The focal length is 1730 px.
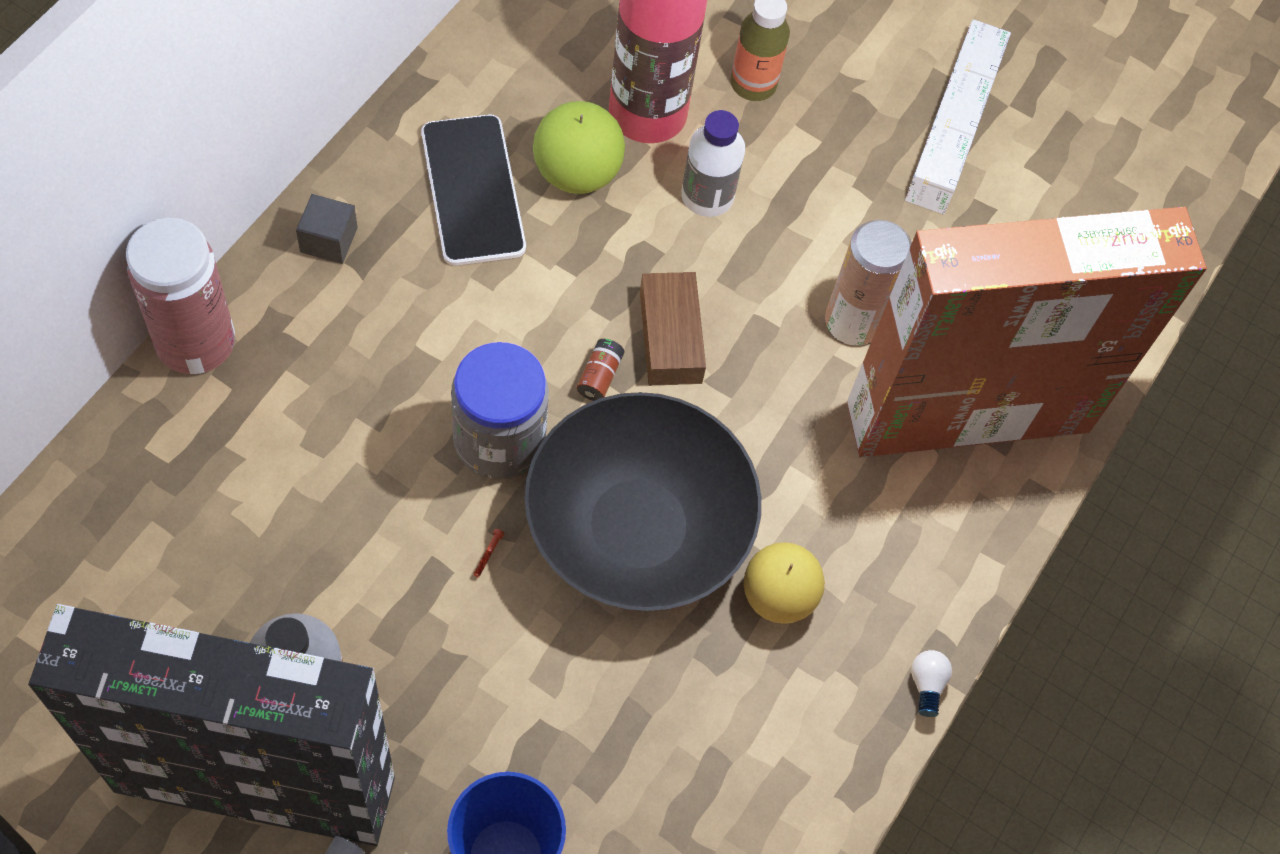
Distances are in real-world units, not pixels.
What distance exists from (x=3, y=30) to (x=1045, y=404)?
5.933 ft

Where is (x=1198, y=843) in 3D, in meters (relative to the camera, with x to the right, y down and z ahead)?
(0.706, 0.527, 2.190)

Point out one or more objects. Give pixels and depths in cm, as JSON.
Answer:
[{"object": "box", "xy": [220, 723], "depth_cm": 108.7}, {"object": "jar", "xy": [180, 295], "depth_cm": 137.9}]

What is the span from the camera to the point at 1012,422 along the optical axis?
1493 millimetres

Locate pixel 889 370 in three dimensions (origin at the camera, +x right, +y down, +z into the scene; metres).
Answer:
(0.200, -0.045, 1.391)

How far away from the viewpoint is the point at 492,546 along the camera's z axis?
1442 millimetres

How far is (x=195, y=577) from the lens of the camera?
4.654 ft

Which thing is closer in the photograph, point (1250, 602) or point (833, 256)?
point (833, 256)

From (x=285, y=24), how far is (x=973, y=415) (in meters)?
0.659

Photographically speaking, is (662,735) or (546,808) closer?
(546,808)

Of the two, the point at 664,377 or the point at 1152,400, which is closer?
the point at 664,377

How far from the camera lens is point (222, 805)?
130.4cm

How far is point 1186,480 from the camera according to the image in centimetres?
241.4

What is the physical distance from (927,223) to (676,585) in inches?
17.57

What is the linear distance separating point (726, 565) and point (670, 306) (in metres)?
0.249

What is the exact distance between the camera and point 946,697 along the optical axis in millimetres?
1423

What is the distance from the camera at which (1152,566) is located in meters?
2.353

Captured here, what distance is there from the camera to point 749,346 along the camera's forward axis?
155.3 cm
